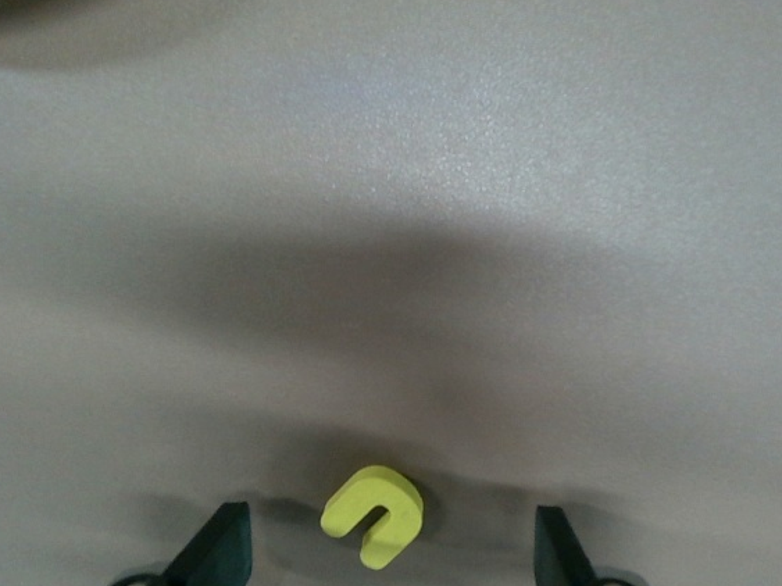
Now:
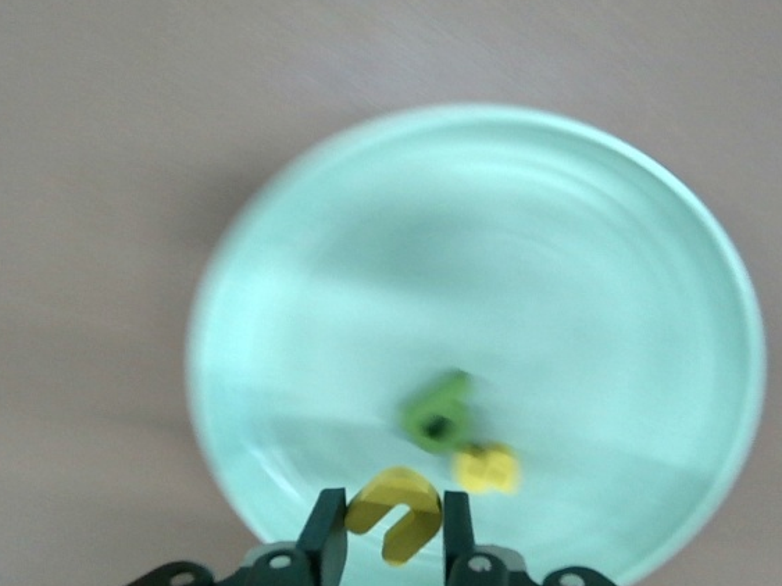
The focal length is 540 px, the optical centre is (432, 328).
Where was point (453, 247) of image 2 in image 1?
out of view
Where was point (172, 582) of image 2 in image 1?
on the gripper
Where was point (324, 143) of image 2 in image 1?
out of view
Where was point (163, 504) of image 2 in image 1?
out of view
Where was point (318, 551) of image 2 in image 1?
on the gripper
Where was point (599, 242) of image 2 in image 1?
out of view
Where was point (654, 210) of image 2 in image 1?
out of view
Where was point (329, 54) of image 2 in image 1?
out of view
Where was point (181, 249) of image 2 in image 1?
out of view
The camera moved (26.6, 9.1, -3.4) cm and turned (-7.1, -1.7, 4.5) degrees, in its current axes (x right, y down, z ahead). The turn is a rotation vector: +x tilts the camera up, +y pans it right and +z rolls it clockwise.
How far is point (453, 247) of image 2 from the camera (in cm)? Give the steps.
Match in image 1: out of view, so can't triangulate
Depth ≈ 19.5 cm
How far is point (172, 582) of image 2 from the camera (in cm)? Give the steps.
Match in image 1: it moves with the camera, so can't triangulate
Depth ≈ 10.5 cm
